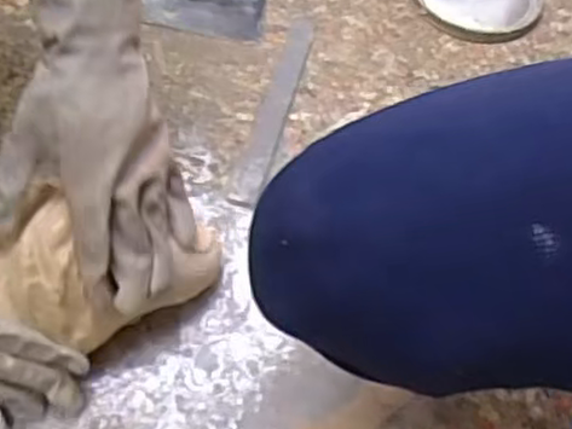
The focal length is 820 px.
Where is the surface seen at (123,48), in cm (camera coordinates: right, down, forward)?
(-12.0, -12.5, 61.2)

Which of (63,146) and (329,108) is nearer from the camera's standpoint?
(63,146)

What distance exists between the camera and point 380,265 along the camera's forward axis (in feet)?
1.37

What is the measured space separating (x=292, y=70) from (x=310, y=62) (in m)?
0.02

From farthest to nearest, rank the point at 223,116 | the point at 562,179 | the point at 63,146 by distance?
the point at 223,116
the point at 63,146
the point at 562,179

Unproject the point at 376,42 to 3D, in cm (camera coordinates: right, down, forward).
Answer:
(9.7, -18.2, 84.5)

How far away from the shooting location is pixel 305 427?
0.62m

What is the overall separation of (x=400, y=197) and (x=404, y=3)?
20.52 inches

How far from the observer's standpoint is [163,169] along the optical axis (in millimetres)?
617

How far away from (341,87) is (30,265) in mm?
352

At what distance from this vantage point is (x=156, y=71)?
0.80 metres

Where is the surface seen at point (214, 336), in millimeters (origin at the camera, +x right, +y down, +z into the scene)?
(-53, 91, 658)

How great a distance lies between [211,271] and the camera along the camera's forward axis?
2.151 ft

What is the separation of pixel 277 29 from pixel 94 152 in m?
0.32

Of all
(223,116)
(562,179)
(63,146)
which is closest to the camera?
(562,179)

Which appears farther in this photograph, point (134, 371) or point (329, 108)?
point (329, 108)

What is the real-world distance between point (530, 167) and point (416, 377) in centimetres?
12.7

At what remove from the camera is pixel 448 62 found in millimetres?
839

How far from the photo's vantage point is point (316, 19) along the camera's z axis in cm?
85.7

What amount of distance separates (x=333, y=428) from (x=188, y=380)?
0.374ft

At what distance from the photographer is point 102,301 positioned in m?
0.60

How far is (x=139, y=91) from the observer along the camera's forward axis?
2.024ft
